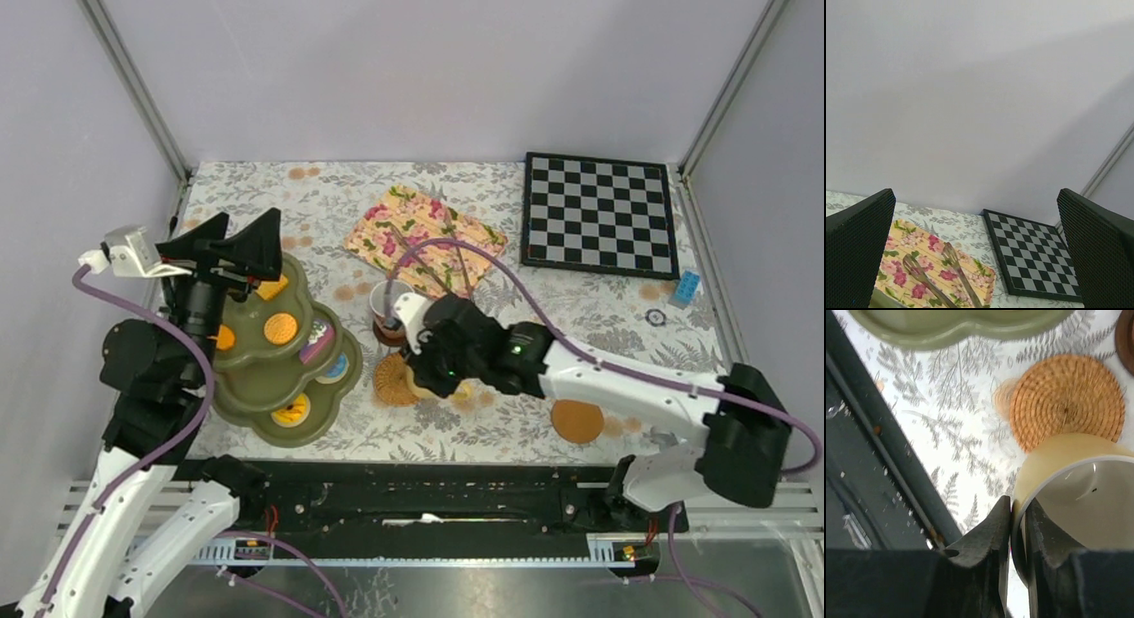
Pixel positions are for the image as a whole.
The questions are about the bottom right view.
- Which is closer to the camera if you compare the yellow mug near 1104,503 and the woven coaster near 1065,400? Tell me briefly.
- That's the yellow mug.
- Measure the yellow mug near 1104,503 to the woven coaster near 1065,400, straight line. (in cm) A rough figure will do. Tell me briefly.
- Around 11 centimeters, point to point.
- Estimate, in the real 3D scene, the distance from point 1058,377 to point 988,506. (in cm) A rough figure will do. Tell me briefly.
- Estimated: 14 centimeters.
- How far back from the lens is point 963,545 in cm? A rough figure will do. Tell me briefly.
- Roughly 8 centimeters.
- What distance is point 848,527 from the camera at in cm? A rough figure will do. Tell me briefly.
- The camera is 32 centimeters from point 848,527.
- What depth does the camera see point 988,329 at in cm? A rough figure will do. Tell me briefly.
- The camera is 25 centimeters from point 988,329.
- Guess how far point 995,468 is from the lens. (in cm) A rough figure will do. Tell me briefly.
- Somewhere near 28 centimeters.
